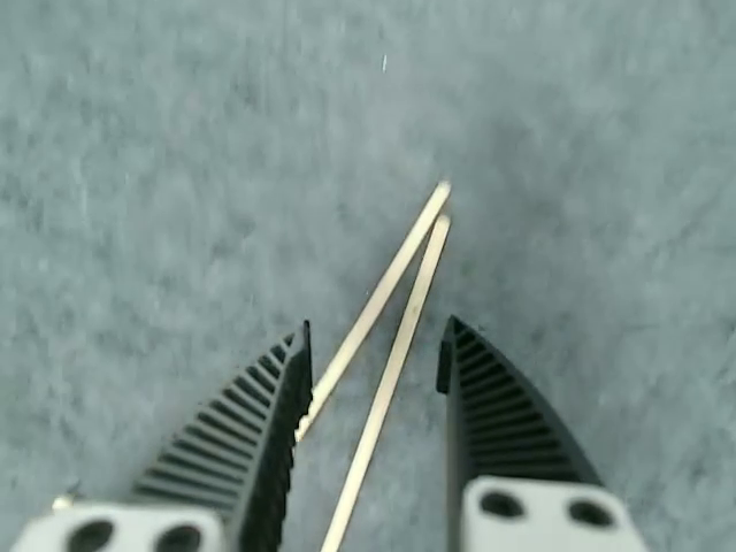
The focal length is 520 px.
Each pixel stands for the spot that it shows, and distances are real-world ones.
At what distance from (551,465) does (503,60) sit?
169 millimetres

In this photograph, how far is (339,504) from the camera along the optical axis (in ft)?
0.62

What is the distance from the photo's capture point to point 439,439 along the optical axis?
19.3 cm

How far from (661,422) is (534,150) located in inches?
4.68

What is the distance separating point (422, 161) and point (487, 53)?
0.162 feet

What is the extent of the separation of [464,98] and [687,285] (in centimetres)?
11.5

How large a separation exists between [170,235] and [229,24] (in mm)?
82

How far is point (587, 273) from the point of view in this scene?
0.671 feet

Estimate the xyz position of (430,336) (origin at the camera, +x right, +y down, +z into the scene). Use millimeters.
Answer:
(27, 25, 195)

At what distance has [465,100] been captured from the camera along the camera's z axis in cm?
20.4

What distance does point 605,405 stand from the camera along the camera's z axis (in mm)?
205

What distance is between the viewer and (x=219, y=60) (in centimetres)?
19.7

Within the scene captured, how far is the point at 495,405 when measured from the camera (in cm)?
9.6

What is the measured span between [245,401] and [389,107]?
139 mm

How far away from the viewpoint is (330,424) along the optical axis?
0.623 feet

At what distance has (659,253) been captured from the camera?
0.21m

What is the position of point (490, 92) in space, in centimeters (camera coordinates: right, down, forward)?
(5.1, -6.9, 20.5)

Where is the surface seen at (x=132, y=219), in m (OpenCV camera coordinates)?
(-0.083, -0.019, 0.193)
